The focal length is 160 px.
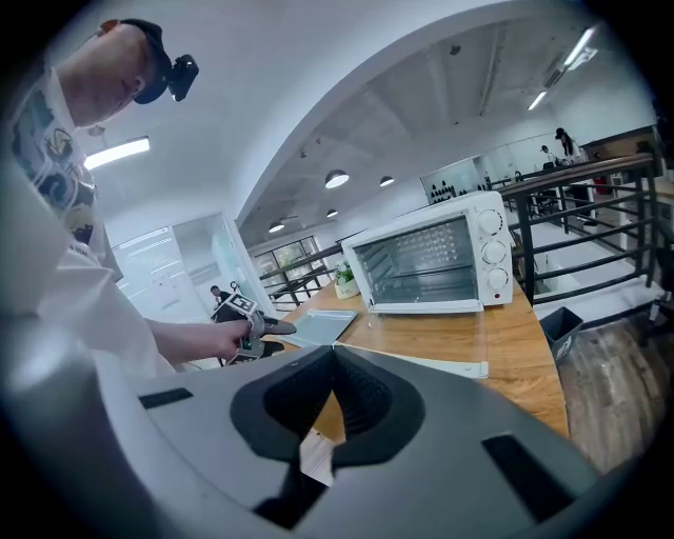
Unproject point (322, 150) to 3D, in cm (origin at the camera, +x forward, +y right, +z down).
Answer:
(326.7, -28.5, -277.4)

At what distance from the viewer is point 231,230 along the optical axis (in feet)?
8.325

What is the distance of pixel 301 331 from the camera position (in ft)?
2.019

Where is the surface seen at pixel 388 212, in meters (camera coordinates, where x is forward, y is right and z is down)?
(5.757, 2.049, -2.105)

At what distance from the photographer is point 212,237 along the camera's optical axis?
2.937 metres

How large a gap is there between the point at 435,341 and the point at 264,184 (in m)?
2.508

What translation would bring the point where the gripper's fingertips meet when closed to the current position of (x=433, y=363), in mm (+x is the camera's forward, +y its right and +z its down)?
(109, 171, 109)

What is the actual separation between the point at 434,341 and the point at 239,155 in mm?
3010

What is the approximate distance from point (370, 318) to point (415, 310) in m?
0.162

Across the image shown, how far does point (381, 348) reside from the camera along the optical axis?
36.4 cm

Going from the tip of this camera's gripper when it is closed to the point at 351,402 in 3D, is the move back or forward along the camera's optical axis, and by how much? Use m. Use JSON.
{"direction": "back", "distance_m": 0.026}

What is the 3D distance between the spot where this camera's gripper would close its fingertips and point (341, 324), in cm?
47.0

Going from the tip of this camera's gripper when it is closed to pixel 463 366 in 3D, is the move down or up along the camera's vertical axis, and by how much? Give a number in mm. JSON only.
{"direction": "down", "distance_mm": 102}

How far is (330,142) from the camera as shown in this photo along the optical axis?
10.166 feet

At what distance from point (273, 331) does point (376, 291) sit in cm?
35.4

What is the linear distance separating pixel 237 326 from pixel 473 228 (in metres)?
0.522

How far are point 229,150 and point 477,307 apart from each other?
131.51 inches

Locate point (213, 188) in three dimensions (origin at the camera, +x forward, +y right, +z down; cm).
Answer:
(229.8, -220.7, -141.6)

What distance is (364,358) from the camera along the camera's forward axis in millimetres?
86

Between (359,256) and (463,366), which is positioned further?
(359,256)

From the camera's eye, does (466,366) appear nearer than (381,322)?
Yes

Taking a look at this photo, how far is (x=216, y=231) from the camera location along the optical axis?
2767 millimetres

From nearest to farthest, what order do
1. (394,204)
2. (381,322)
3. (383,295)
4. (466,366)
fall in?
(466,366), (381,322), (383,295), (394,204)

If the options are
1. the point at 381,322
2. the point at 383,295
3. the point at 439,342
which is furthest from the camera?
the point at 383,295

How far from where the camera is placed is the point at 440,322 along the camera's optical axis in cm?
35.1

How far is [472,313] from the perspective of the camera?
1.044 ft

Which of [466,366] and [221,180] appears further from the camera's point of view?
[221,180]
